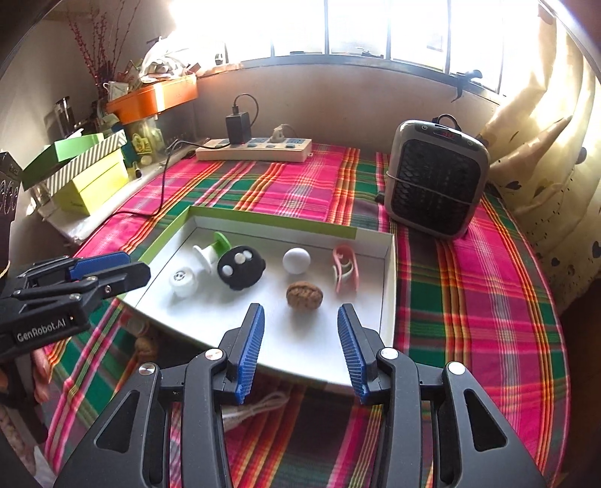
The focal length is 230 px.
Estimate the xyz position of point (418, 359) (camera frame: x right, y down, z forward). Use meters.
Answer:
(0.098, 0.087, 0.156)

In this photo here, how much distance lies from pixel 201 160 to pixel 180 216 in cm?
27.8

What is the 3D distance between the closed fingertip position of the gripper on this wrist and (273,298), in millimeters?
78

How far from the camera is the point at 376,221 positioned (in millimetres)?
276

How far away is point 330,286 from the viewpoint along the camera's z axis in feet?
0.692

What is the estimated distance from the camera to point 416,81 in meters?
0.343

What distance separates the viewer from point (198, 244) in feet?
0.843

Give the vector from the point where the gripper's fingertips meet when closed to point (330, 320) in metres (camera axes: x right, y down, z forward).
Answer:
(0.025, 0.020, 0.057)

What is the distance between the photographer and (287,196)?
12.55 inches

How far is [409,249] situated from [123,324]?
325 mm

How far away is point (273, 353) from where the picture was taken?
16.7 cm

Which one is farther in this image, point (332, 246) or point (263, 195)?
point (263, 195)

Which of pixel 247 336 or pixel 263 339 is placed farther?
pixel 263 339

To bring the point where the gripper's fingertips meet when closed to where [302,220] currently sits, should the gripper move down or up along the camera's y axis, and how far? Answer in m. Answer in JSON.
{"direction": "up", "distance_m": 0.067}

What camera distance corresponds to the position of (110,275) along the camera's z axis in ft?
0.368

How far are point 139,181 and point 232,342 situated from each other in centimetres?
51.6

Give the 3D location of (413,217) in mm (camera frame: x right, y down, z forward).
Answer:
(135, -41, 247)

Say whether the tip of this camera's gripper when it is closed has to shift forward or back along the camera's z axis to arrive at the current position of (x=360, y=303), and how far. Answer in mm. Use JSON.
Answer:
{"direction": "forward", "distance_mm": 67}

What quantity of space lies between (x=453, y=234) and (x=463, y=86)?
38.1 centimetres

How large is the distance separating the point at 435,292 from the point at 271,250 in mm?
177

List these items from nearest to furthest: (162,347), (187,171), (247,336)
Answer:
(247,336)
(162,347)
(187,171)

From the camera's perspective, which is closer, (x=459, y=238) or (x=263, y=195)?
(x=459, y=238)

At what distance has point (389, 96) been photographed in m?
0.390

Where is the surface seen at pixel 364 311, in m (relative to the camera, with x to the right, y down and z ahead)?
(0.056, 0.051, 0.190)

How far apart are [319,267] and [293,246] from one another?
0.039m

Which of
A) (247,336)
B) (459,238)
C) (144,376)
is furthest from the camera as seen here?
(459,238)

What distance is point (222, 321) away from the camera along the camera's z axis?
0.614 ft
